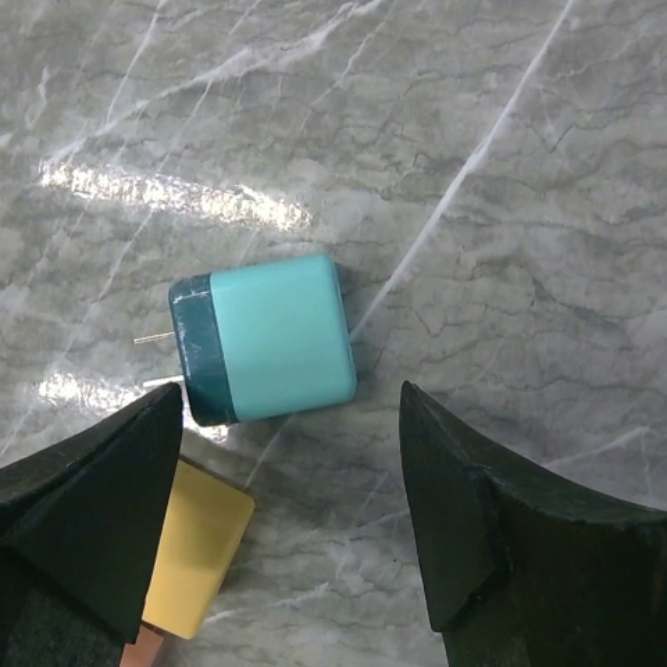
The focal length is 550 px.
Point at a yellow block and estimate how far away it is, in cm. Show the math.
Location: (196, 545)
Edge pixels: (155, 626), (219, 480)
Size in the image = sqrt((219 - 155)^2 + (626 - 480)^2) = 159 px
Real size: about 4.4 cm
Distance = focal length * real size / size in the image = 550 * 4.4 / 159 = 15.2 cm
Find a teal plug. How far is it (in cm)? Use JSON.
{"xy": [268, 338], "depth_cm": 14.2}
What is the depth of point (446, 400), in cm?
16.3
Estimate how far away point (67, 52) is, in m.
0.17
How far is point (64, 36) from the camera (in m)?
0.17
